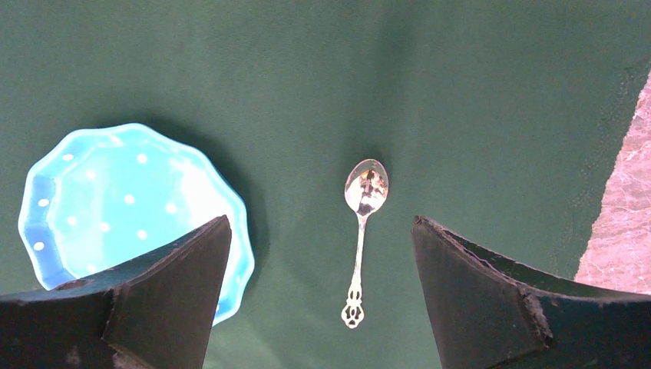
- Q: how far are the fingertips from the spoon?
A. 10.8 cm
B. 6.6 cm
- A
